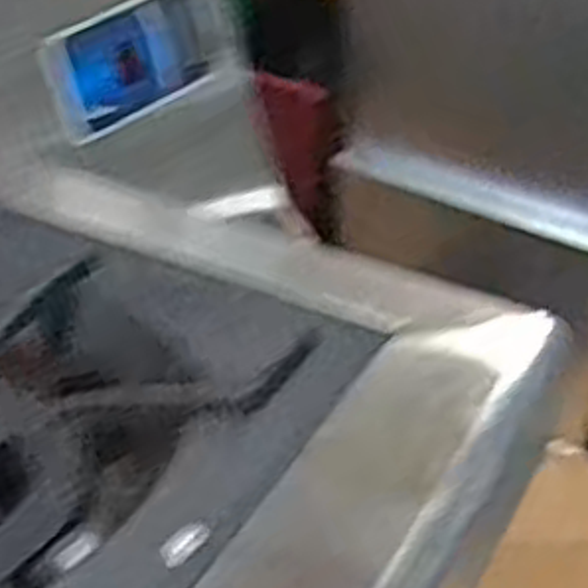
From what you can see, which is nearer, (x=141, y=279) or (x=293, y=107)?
(x=141, y=279)

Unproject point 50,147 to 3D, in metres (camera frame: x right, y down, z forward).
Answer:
(-0.151, -0.092, 0.763)

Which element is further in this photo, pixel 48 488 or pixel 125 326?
pixel 125 326

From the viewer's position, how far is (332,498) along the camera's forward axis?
0.474 metres

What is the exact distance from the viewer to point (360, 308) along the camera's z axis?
568 millimetres

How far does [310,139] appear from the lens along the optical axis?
5.231 ft

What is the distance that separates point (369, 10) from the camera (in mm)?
1003

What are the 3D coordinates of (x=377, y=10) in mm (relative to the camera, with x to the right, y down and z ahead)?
(70, -239, 998)

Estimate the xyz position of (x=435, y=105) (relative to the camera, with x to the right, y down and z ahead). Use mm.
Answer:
(122, -164, 1033)

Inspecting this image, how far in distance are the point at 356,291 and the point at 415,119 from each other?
19.83 inches

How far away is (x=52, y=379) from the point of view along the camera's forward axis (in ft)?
1.828

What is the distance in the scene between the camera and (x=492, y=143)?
3.395 feet

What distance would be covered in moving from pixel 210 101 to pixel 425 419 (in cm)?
41.0

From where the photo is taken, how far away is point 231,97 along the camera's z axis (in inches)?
33.80

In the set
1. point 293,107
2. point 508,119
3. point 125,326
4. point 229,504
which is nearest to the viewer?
point 229,504

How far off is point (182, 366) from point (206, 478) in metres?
0.066

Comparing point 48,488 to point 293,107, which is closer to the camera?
point 48,488

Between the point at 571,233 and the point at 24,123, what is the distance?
1.654 feet

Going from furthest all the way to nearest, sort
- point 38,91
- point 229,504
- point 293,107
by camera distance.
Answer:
point 293,107 > point 38,91 > point 229,504

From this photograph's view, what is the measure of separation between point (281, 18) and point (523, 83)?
980mm

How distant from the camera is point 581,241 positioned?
1.043m

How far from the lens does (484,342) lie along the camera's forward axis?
0.533 meters

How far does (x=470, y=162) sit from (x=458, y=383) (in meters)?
0.566
